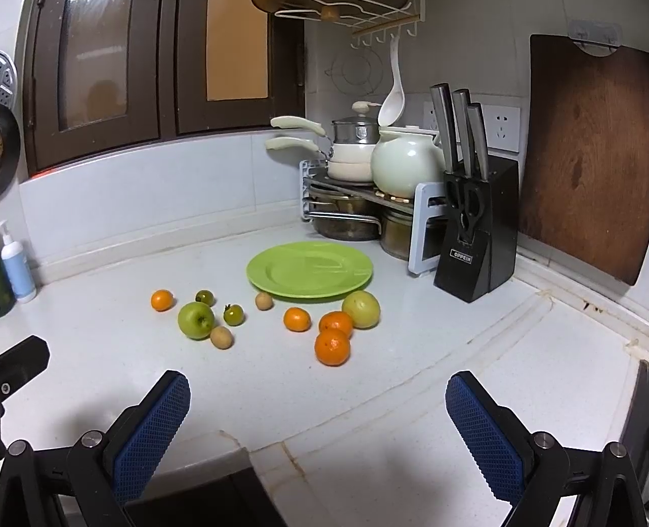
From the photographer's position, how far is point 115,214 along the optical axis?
59.5 cm

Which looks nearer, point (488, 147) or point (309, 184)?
point (488, 147)

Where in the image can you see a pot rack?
[427,228]

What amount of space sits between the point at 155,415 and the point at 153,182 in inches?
26.88

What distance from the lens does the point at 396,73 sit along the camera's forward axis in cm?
57.1

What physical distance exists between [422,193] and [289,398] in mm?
362

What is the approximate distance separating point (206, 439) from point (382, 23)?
826mm

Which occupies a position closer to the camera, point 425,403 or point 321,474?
point 321,474

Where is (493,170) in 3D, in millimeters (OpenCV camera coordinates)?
(250, -140, 401)

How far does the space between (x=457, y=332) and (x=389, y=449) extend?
21.5cm

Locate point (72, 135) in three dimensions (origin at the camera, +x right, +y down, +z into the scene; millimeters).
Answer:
(-595, -317, 513)

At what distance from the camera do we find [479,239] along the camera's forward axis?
43.8cm

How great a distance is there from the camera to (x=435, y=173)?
19.68 inches

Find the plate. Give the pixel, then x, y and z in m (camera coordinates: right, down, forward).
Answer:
(310, 269), at (-0.026, 0.011, 0.572)

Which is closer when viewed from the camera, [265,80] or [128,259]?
[128,259]

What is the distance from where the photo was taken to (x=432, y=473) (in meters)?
0.214

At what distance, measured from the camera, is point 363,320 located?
0.393 m

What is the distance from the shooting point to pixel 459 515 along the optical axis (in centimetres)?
17.1

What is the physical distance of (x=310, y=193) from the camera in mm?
719
